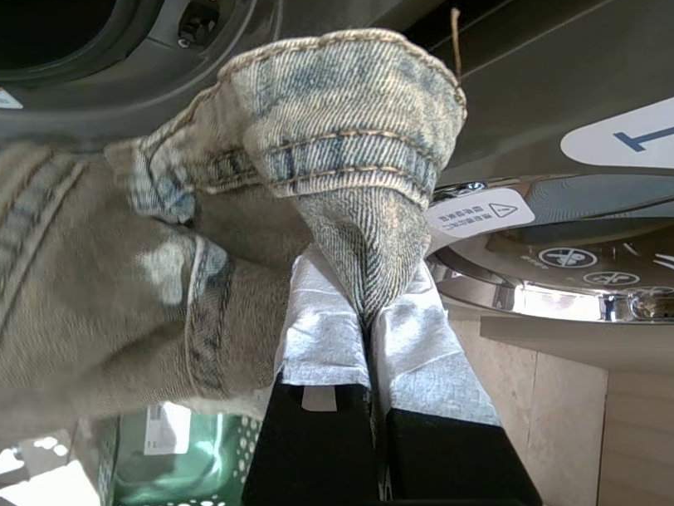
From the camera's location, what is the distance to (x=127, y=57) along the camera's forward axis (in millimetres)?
368

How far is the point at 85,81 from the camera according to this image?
39.5cm

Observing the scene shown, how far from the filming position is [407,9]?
277mm

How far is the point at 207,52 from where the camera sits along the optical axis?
36.6 centimetres

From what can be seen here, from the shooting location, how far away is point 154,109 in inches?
16.57

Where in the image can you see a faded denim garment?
[26, 296]

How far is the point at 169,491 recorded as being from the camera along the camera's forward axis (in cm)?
84.9

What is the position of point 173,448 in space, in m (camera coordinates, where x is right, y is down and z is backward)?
(-0.266, 0.319, -0.858)

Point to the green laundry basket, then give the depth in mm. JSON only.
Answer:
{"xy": [176, 478], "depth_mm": 854}

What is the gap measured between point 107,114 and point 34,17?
90 mm

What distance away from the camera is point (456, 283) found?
745 mm

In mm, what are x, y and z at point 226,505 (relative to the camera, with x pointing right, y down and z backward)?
(-181, 411, -858)

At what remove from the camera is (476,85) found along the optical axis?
28.5cm
